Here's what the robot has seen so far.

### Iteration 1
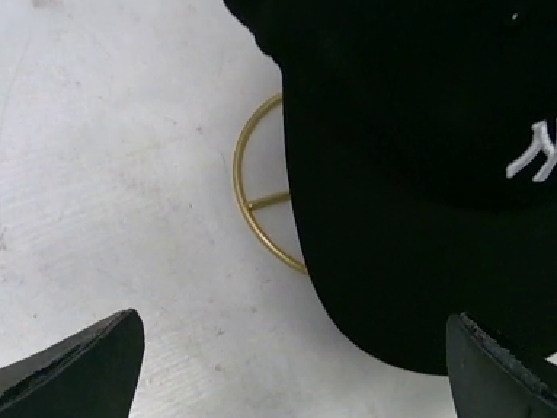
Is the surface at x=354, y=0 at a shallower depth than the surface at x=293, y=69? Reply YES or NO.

YES


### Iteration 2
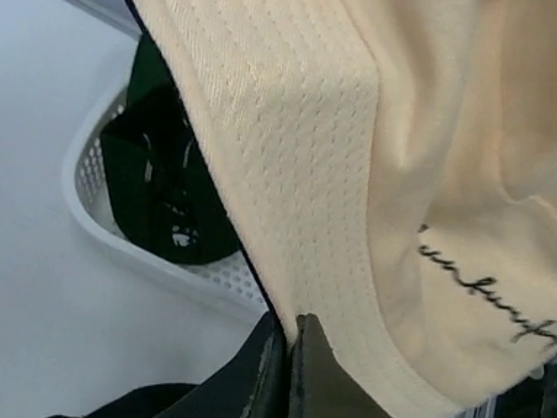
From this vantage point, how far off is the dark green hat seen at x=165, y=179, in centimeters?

58 cm


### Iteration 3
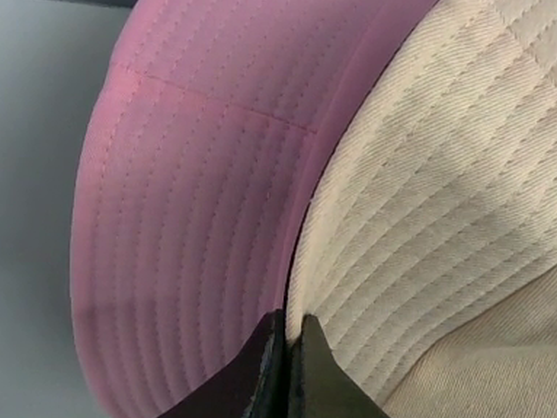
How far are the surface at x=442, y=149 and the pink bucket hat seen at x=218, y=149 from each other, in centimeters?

6 cm

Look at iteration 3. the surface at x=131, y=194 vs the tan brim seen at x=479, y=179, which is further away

the surface at x=131, y=194

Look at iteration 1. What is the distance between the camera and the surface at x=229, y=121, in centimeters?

38 cm


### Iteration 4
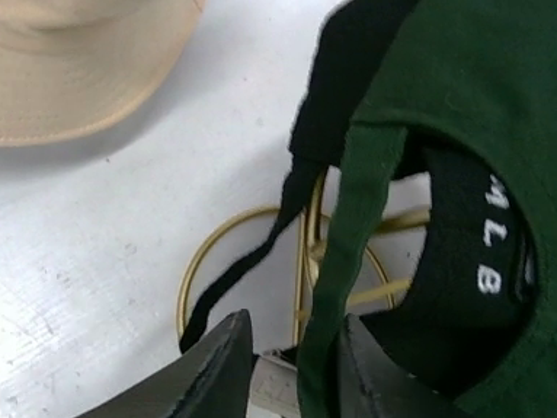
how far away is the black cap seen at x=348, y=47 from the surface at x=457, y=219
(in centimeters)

7 cm

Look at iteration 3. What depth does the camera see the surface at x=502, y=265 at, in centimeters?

16 cm

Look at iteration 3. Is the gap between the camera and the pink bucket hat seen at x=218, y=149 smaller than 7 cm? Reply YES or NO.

NO

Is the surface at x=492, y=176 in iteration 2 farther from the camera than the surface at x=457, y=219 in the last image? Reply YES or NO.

YES

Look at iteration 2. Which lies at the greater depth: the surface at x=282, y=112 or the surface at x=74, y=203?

the surface at x=74, y=203

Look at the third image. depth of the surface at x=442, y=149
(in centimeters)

15 cm

